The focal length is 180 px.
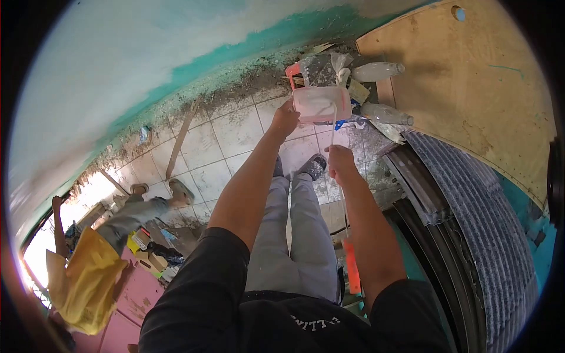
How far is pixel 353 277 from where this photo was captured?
1.177 ft

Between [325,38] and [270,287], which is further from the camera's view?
[325,38]

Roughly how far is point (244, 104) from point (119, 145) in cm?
120.2

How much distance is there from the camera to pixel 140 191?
3.858ft

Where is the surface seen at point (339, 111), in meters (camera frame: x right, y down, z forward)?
(0.189, -0.250, 0.586)

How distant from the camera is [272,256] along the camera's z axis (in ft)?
1.89

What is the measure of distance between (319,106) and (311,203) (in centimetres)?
49.8

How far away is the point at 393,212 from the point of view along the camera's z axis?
1612mm

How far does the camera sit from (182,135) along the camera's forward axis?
41.72 inches

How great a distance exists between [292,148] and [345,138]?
1.125 feet

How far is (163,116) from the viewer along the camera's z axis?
99.0 cm

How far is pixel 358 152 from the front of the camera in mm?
1135

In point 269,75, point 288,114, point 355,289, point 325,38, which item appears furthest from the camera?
point 269,75

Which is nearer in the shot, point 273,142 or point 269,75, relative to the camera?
point 273,142

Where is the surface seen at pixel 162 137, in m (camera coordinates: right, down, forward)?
(-0.887, -0.320, 1.052)

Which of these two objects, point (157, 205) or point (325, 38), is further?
point (157, 205)

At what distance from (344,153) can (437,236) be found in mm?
839

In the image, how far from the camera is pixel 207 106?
98.4 centimetres

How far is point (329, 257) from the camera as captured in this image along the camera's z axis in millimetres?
604

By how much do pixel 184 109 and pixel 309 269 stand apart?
115.2 cm

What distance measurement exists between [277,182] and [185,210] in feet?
2.70

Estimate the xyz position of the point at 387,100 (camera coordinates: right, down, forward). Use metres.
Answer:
(0.532, -0.429, 0.770)

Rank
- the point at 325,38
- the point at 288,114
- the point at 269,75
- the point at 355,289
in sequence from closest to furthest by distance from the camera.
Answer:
the point at 355,289 < the point at 288,114 < the point at 325,38 < the point at 269,75
